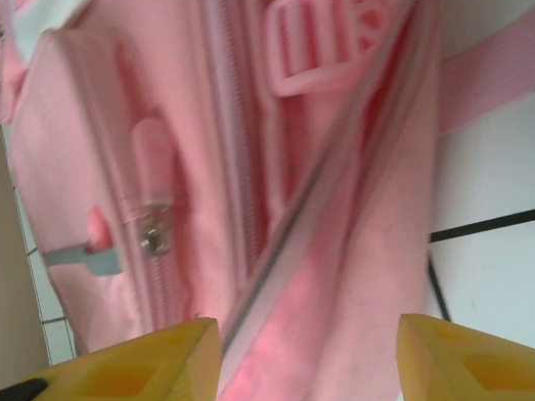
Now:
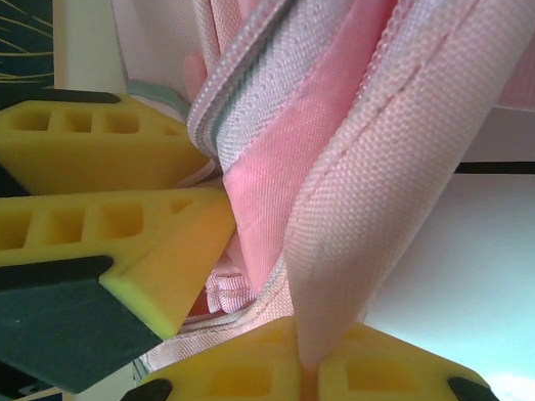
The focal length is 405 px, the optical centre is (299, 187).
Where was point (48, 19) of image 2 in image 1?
out of view
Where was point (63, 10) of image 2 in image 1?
out of view
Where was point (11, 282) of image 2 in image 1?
out of view
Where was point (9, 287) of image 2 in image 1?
out of view
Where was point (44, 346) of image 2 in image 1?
out of view
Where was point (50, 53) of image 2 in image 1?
out of view
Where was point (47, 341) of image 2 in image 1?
out of view
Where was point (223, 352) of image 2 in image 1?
on the gripper
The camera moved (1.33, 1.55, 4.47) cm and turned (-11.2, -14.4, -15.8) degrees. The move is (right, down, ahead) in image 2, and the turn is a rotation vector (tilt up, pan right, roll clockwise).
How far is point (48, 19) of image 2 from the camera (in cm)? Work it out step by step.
Same point in image 1: out of view, so can't triangulate
Depth by eye ≈ 61.7 cm
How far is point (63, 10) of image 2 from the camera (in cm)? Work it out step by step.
Same point in image 1: out of view, so can't triangulate
Depth by eye ≈ 62.6 cm
